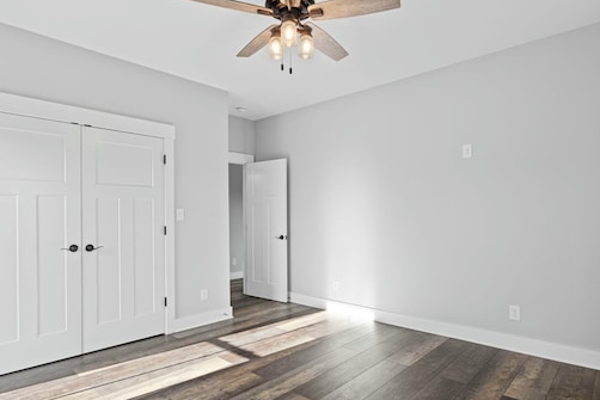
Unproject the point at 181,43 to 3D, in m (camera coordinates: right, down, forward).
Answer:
(-1.04, -1.37, 3.21)

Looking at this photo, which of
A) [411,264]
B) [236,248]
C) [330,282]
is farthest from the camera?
[236,248]

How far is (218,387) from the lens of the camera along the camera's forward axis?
262 centimetres

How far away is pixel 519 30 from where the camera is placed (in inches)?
118

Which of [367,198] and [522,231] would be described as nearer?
[522,231]

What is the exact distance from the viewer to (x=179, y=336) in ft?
12.3

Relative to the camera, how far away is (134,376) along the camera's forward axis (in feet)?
9.24

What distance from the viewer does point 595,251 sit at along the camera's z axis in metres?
2.88

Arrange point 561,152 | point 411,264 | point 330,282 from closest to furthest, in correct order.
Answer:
point 561,152 < point 411,264 < point 330,282

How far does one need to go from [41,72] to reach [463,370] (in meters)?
4.26

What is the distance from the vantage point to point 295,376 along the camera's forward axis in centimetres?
277

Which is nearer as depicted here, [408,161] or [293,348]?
[293,348]

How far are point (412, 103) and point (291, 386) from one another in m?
3.07

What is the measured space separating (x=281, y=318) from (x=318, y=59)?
2.93 m

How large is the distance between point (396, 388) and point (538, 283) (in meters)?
1.63

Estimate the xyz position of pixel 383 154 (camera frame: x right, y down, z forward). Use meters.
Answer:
(0.97, -0.53, 4.24)

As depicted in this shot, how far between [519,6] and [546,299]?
2377 mm

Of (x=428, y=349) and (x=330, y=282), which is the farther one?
(x=330, y=282)

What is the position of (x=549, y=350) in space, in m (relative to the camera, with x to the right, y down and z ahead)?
(2.13, 1.29, 3.05)

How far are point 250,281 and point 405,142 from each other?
10.3ft

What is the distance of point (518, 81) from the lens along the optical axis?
10.8 ft

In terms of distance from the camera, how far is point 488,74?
346cm

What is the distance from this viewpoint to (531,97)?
321 cm
